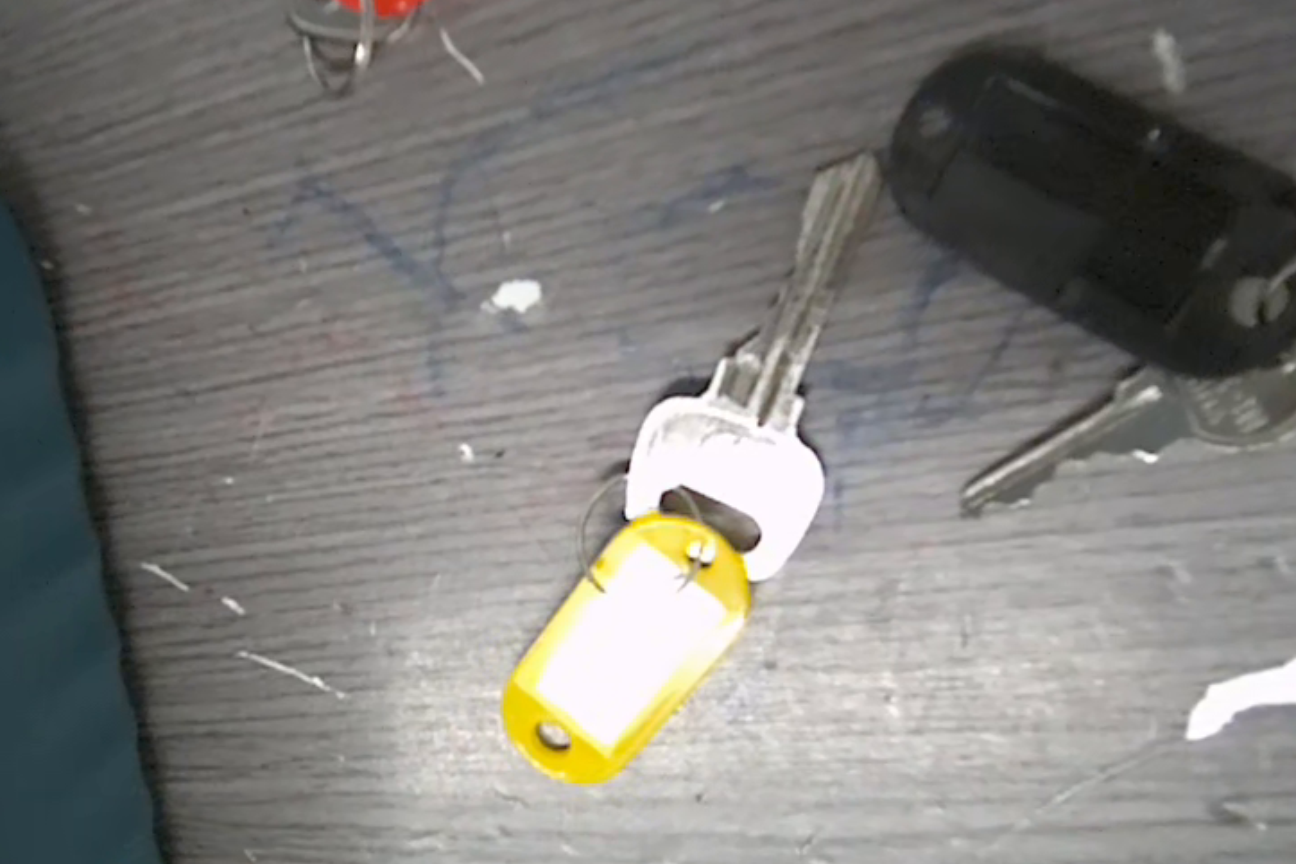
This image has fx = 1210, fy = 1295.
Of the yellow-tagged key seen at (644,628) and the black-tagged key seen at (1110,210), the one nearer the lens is the black-tagged key.
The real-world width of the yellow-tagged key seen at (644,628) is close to 2 cm.
